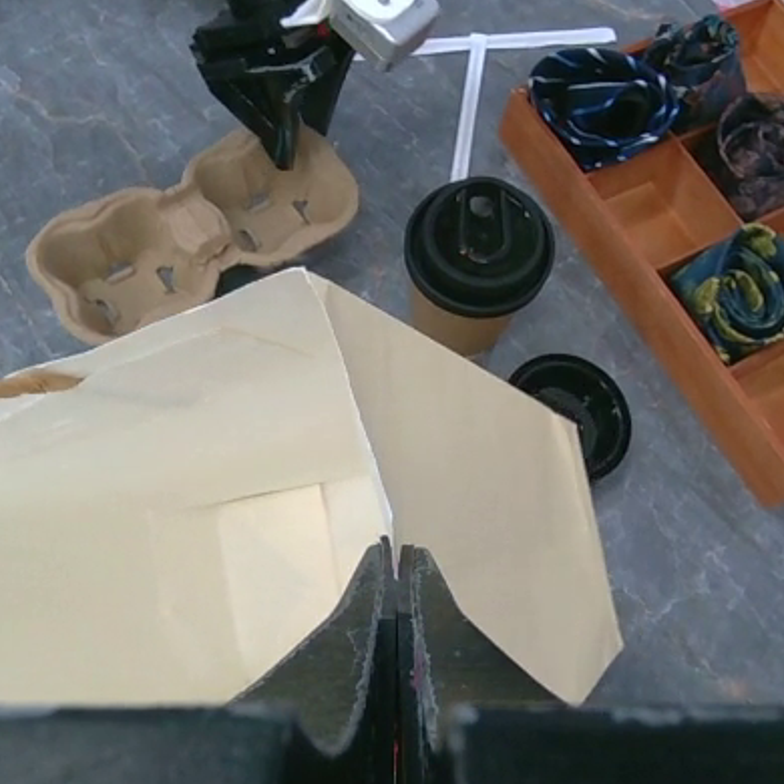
[INFO] true width of the black lid located at x=479, y=238 (m): 0.086
[INFO] the black lid located at x=479, y=238 distance from viewpoint (m): 0.453
